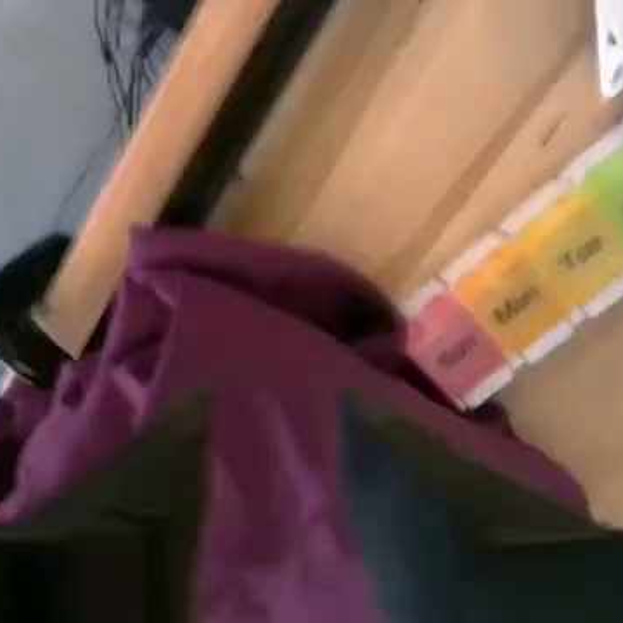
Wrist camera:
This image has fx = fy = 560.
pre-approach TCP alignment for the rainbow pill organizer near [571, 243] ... right: 13 cm / up: 1 cm
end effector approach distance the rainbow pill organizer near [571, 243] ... 13 cm
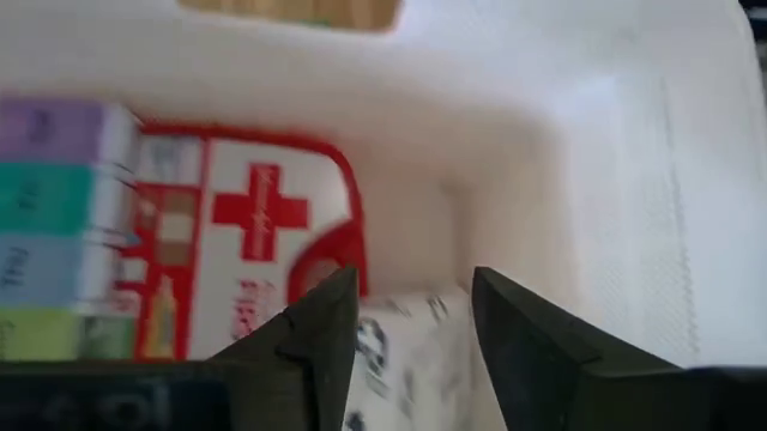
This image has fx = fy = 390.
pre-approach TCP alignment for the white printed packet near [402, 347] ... left: 0 cm / down: 7 cm
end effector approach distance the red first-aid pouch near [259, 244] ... 10 cm
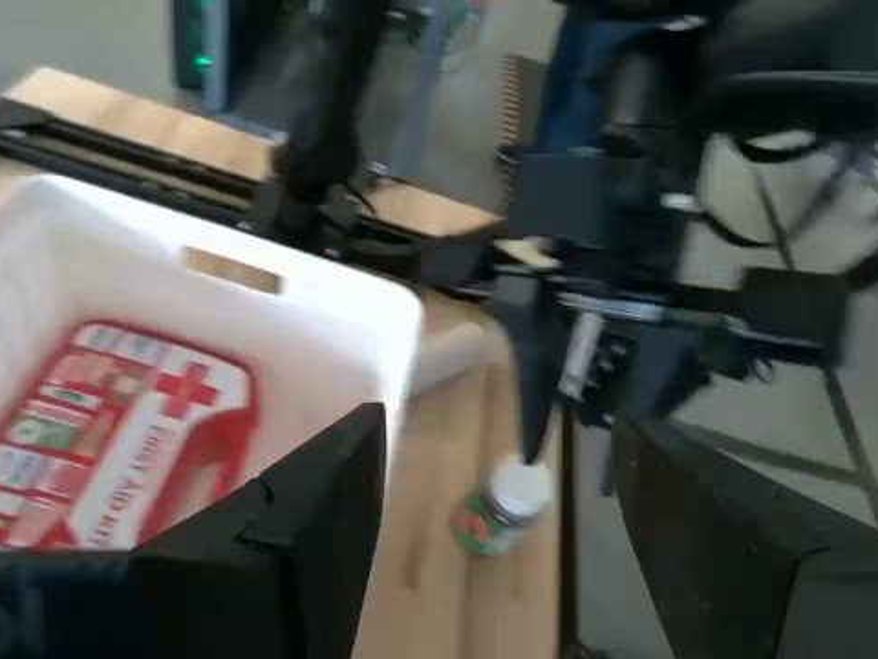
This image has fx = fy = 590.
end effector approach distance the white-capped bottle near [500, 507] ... 33 cm
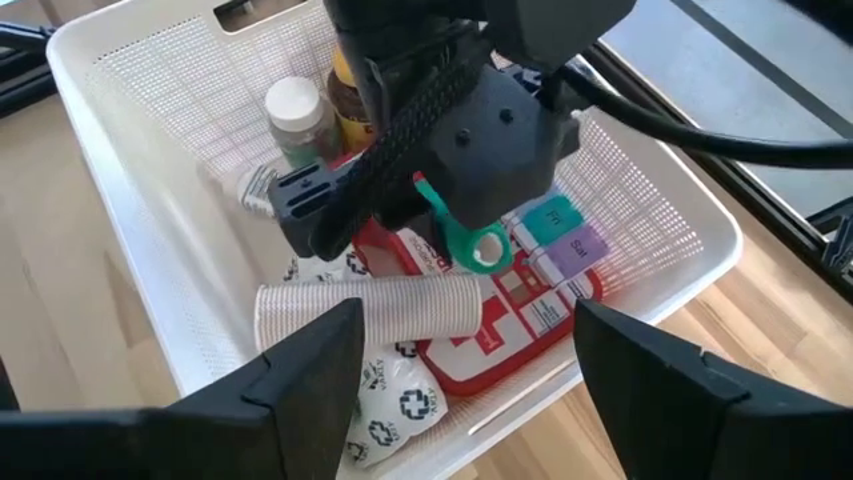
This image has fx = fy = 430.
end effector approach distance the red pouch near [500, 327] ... 21 cm
